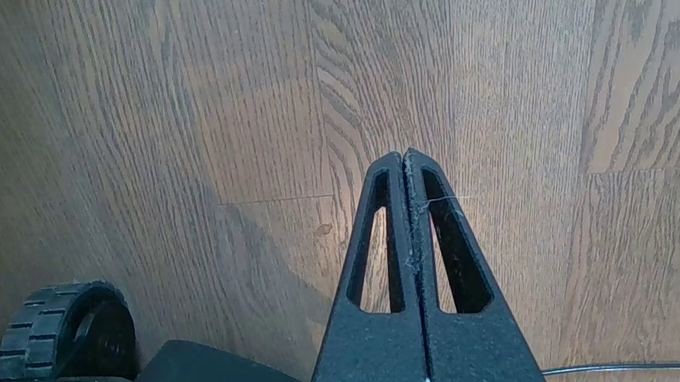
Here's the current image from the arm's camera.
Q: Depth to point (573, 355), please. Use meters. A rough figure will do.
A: 0.54 m
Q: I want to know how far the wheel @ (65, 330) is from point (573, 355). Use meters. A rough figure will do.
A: 0.55 m
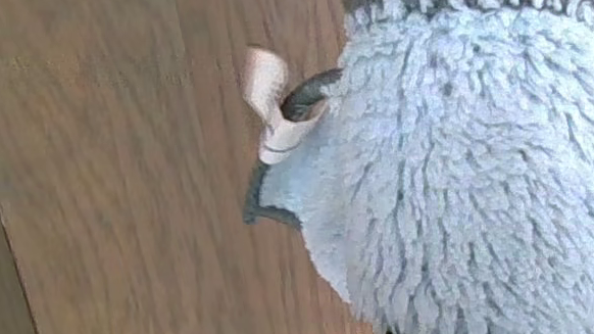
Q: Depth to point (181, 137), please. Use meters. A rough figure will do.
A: 0.34 m
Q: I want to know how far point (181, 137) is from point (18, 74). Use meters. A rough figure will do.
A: 0.08 m
